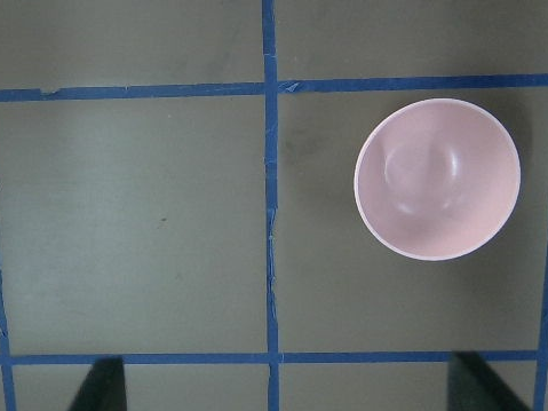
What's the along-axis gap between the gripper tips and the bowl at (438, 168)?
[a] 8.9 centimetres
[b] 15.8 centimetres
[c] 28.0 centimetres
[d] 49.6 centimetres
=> [c]
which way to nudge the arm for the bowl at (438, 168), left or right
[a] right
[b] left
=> [a]
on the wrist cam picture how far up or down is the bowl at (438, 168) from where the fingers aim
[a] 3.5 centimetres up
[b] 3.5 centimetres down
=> [a]
